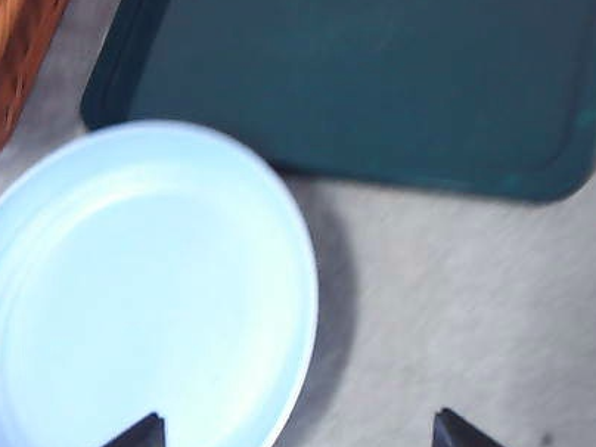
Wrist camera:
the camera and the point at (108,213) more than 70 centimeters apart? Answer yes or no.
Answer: No.
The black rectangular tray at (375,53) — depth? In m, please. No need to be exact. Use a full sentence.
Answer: The black rectangular tray at (375,53) is at a depth of 0.33 meters.
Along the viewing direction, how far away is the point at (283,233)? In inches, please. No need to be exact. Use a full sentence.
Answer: The point at (283,233) has a depth from the camera of 12 inches.
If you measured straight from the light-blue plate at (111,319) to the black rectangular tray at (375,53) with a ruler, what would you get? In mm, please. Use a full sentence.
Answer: The estimated distance from the black rectangular tray at (375,53) to the light-blue plate at (111,319) is 183 millimeters.
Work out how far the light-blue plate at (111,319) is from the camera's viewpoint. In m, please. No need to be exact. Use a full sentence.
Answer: The distance between the lens and the light-blue plate at (111,319) is 0.33 meters.
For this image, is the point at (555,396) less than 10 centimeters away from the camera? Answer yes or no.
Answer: No.
